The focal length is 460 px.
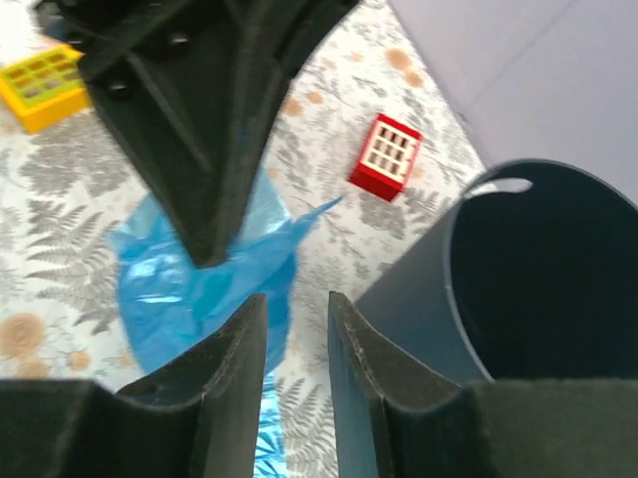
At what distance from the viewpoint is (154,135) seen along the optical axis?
171mm

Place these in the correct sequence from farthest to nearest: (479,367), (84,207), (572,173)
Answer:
1. (84,207)
2. (572,173)
3. (479,367)

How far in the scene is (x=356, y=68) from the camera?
656mm

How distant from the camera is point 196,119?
0.545ft

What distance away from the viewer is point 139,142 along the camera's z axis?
0.170m

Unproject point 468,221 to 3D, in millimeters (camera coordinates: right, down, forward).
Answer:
(124, -15, 389)

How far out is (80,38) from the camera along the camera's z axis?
0.506 ft

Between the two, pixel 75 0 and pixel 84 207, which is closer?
pixel 75 0

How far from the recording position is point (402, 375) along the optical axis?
8.2 centimetres

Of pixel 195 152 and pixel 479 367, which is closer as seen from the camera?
pixel 195 152

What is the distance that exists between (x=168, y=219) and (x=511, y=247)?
0.336 metres

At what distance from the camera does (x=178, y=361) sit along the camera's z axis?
0.089m

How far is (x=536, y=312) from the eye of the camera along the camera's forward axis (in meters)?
0.435

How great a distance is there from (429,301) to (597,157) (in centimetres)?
36.6

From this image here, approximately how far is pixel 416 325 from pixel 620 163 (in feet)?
1.169

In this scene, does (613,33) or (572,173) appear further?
(613,33)

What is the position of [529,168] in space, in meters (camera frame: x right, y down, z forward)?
(0.149, -0.050, 0.332)

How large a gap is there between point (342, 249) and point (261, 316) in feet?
1.361

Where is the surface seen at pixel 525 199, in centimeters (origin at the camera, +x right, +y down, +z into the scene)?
(16.2, -3.1, 36.8)

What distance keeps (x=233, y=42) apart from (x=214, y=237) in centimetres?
6.9

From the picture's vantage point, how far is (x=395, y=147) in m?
0.574

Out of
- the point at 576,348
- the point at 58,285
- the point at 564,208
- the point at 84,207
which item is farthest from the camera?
the point at 84,207

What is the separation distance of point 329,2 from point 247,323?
0.122 metres
